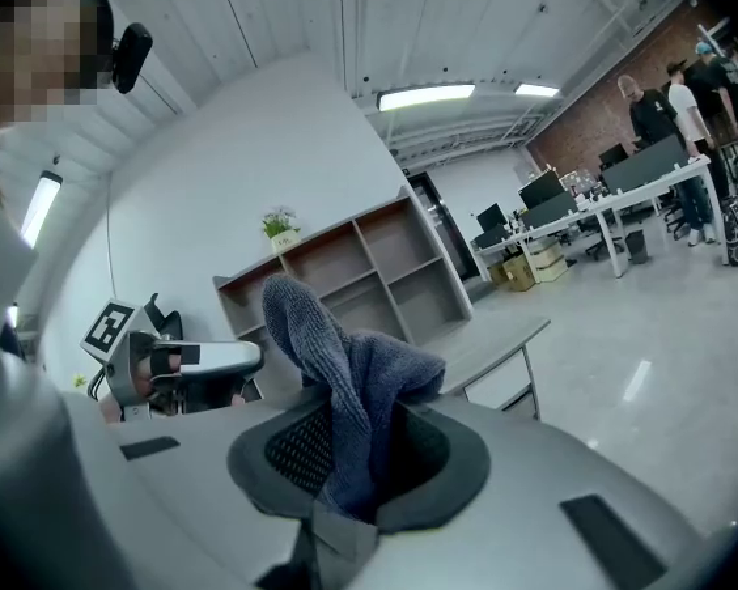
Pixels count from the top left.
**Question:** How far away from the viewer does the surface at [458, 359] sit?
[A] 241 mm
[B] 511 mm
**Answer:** [B] 511 mm

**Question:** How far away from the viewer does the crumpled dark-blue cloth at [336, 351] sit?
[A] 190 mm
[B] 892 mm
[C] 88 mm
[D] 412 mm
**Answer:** [C] 88 mm

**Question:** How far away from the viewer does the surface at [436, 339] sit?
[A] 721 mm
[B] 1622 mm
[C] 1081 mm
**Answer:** [A] 721 mm

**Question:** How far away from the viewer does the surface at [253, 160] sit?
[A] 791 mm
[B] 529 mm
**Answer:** [A] 791 mm

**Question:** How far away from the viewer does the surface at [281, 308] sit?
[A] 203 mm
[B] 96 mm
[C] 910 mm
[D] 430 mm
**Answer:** [B] 96 mm

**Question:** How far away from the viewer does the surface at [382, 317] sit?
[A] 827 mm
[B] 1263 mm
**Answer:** [A] 827 mm

